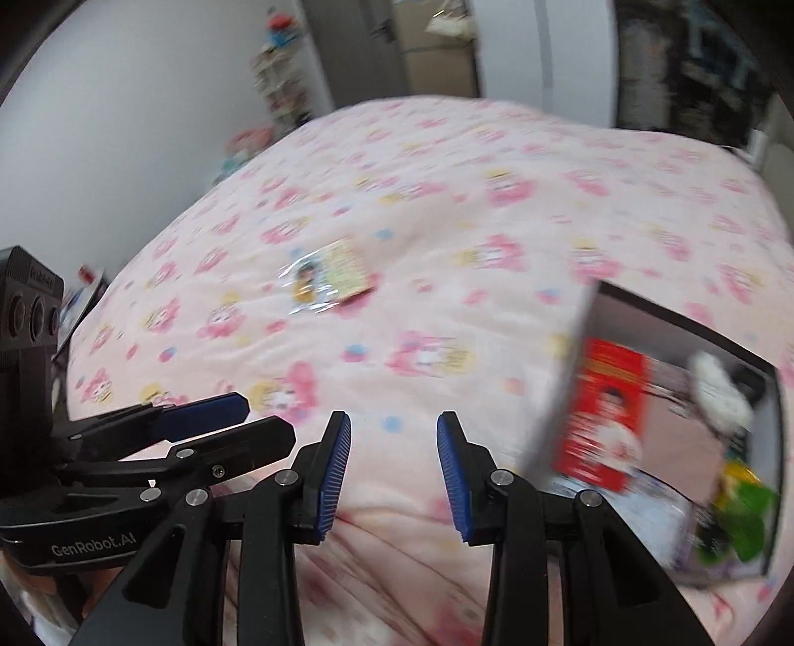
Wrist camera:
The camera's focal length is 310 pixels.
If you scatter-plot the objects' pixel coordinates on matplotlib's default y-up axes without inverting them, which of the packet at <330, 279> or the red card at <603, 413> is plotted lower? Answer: the packet
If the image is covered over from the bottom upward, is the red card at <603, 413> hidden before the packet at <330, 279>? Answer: yes
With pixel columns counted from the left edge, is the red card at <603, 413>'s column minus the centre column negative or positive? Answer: positive
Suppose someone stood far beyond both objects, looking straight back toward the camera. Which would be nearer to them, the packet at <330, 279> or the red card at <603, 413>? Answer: the packet
